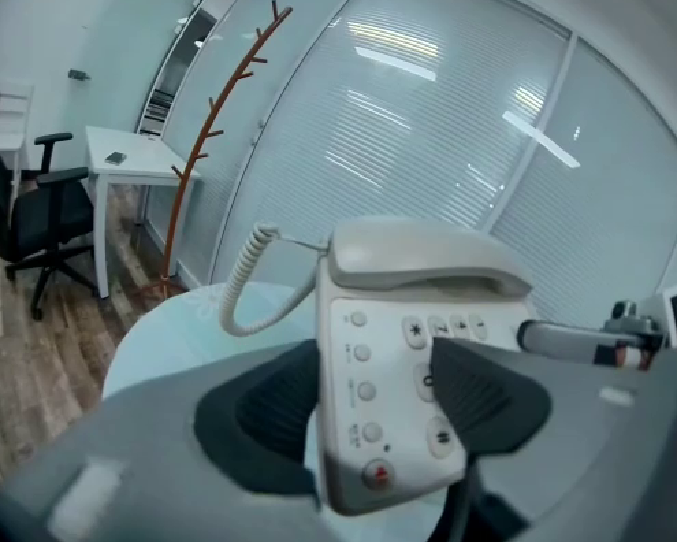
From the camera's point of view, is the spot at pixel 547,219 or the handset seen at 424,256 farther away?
the spot at pixel 547,219
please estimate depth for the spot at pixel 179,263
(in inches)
approximately 51.6 in
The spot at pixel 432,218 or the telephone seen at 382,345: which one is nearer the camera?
the telephone seen at 382,345
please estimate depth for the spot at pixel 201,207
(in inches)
approximately 43.4 in
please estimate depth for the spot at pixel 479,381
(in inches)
approximately 2.5 in
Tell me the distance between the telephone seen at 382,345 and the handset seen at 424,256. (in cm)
approximately 5.3 cm
